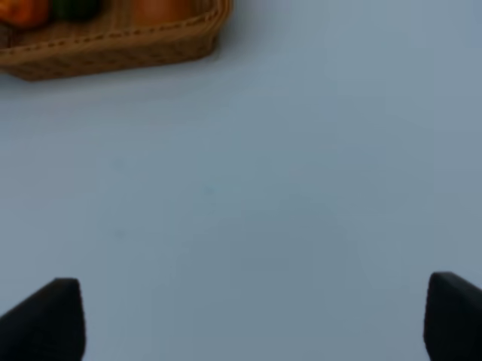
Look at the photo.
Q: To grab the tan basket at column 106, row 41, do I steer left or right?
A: left
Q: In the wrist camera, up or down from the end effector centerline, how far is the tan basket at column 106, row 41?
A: 2.7 cm up
